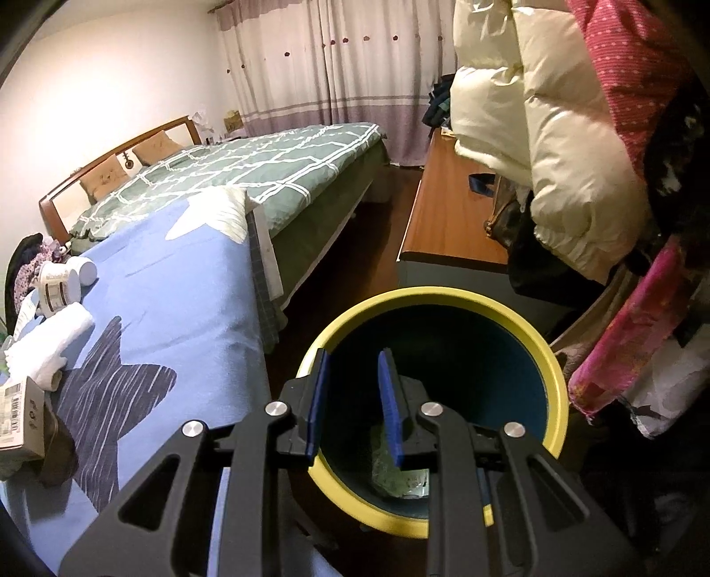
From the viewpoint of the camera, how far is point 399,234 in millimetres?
1776

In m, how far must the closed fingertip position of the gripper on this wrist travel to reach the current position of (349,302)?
1.232

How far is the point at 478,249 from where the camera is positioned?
523 millimetres

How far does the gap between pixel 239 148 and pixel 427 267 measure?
199.0 centimetres

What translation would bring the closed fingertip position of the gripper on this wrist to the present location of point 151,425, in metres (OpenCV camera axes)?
(-0.141, 0.058, 0.005)

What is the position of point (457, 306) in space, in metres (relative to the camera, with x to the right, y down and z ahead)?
(0.108, 0.017, 0.266)

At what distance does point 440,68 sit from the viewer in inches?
74.14

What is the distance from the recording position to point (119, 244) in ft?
1.094

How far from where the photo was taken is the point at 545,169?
0.476ft

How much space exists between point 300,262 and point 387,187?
1656 millimetres

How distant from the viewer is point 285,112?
8.291 feet

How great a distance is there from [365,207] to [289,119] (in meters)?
1.569

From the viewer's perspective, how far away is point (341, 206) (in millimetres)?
1275

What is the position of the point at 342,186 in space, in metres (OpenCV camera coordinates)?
(-0.046, -0.505, 1.261)

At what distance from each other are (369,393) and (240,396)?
17.7 centimetres

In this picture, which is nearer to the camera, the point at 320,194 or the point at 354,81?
the point at 320,194

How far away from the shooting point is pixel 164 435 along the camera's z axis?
0.130m

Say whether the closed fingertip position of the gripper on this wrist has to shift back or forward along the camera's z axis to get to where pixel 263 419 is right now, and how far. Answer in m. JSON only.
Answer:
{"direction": "back", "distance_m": 0.058}

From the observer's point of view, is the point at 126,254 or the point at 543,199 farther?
the point at 126,254

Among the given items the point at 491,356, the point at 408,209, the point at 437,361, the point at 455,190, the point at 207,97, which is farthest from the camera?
the point at 207,97

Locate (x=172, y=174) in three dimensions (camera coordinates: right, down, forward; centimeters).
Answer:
(-140.9, -91.1, 165.2)

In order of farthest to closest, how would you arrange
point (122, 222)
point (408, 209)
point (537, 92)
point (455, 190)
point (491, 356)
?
point (408, 209) → point (122, 222) → point (455, 190) → point (491, 356) → point (537, 92)

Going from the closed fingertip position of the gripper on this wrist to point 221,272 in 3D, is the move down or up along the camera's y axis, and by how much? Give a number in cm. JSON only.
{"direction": "up", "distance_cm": 5.5}

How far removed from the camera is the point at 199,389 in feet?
0.517

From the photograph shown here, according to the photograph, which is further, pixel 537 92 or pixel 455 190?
pixel 455 190

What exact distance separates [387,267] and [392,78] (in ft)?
6.491

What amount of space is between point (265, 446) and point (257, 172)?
4.147ft
